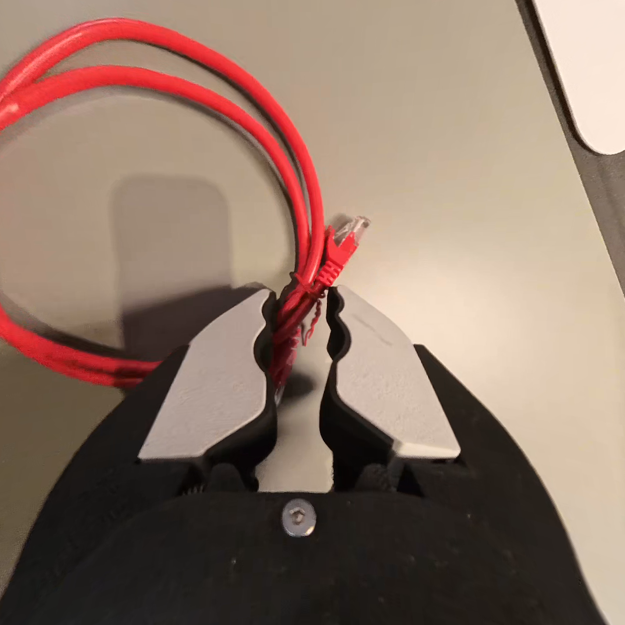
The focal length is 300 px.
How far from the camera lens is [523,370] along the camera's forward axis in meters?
0.19

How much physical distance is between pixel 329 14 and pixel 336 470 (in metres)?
0.23

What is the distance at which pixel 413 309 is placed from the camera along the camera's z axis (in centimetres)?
16.8

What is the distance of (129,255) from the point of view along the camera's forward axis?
5.11 inches

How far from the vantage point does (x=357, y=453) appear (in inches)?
2.75

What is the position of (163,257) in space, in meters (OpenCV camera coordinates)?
(-0.068, -0.025, 0.133)

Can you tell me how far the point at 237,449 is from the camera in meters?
0.07

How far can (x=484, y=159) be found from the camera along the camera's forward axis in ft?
0.56

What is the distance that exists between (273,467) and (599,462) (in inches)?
9.20

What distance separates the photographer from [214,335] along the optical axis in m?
0.10

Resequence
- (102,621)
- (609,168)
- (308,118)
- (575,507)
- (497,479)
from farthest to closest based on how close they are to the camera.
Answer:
(575,507) > (609,168) > (308,118) > (497,479) > (102,621)

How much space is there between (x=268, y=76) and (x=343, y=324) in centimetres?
12.3

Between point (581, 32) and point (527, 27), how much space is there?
3.3 centimetres

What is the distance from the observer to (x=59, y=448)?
12.9 cm

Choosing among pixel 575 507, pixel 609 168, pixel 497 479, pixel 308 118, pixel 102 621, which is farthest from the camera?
pixel 575 507

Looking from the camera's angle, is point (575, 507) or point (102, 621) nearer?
point (102, 621)

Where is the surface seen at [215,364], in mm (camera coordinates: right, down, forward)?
(-28, 15, 86)

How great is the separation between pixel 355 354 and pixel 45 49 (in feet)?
0.53

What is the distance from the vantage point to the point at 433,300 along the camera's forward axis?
0.17 meters

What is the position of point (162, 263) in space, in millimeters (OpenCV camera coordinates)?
(-69, -22, 134)

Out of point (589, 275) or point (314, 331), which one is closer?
point (314, 331)

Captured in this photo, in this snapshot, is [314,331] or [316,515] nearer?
[316,515]

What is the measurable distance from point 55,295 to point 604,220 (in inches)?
12.27
